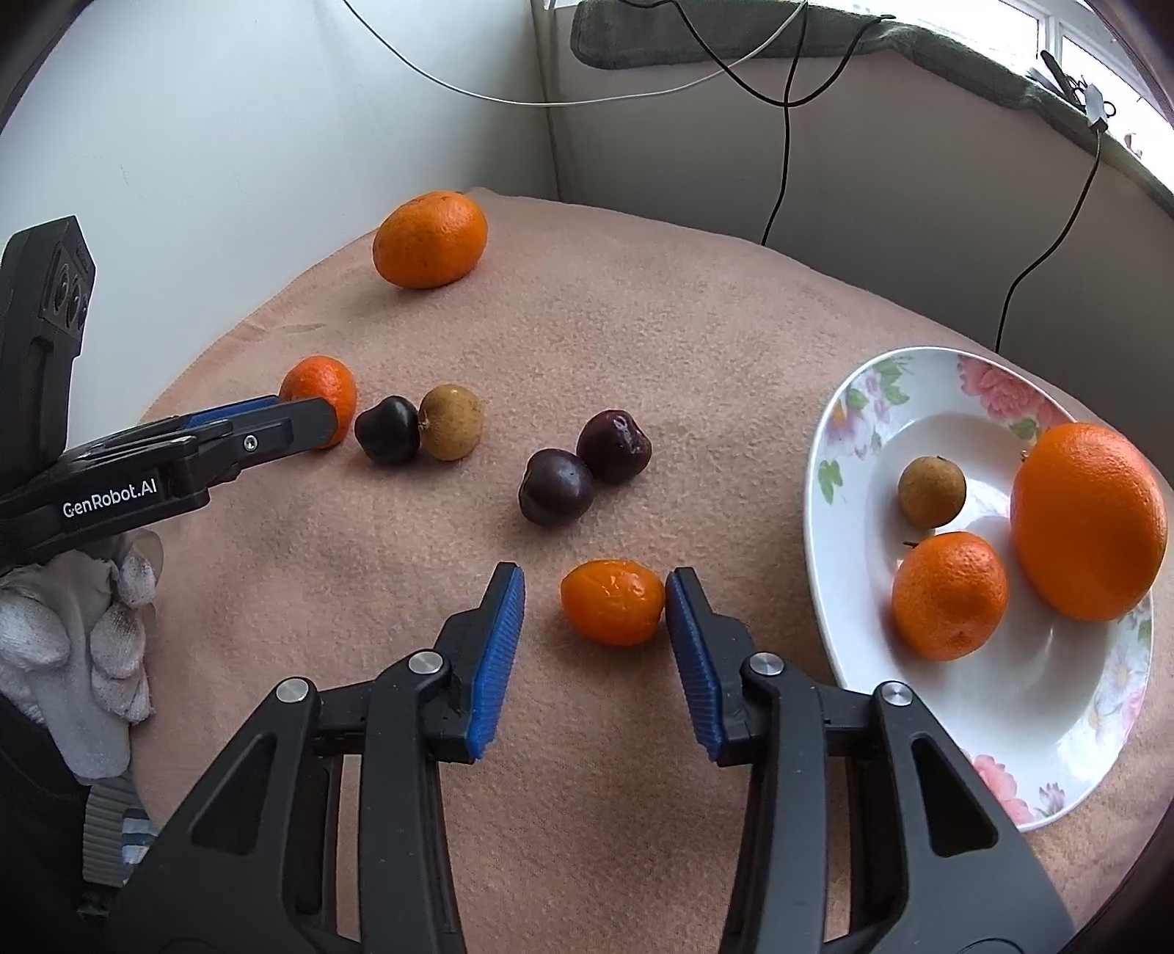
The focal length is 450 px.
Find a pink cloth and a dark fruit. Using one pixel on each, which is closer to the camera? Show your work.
Pink cloth: at (593, 833), depth ≈ 8.8 cm
Dark fruit: at (556, 492), depth ≈ 13.8 cm
Compare the depths: 8.8 < 13.8
Closer: pink cloth
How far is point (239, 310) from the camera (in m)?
0.252
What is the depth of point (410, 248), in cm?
22.5
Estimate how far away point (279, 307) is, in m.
0.270
